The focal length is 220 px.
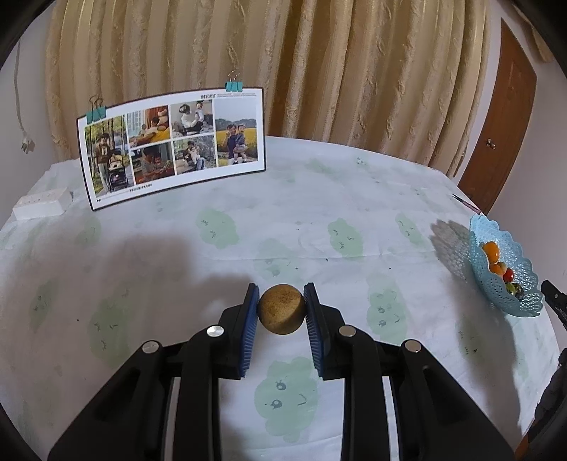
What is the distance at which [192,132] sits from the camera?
0.269 meters

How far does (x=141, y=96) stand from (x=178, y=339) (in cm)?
82.6

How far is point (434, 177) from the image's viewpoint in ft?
1.611

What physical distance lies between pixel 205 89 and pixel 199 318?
0.957 feet

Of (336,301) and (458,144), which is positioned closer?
(336,301)

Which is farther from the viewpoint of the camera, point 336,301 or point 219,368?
point 336,301

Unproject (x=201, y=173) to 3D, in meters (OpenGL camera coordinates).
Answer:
(-0.119, 0.090, -0.302)

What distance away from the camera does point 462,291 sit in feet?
0.682

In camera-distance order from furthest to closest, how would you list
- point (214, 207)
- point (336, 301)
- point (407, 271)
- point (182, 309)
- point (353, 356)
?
point (214, 207) → point (407, 271) → point (336, 301) → point (182, 309) → point (353, 356)

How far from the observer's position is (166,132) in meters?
0.249

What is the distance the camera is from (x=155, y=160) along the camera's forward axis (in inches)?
10.12

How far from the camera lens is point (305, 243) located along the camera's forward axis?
242mm

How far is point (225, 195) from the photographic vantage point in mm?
289

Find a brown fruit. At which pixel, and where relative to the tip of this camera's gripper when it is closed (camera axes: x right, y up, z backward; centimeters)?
(281, 309), offset (0.0, -0.2, 2.9)

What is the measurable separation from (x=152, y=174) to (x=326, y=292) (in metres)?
0.274

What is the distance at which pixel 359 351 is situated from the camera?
6.3 centimetres

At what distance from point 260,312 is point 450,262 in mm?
294

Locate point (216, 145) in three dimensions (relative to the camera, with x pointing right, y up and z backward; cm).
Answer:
(-9.6, 13.2, -29.4)
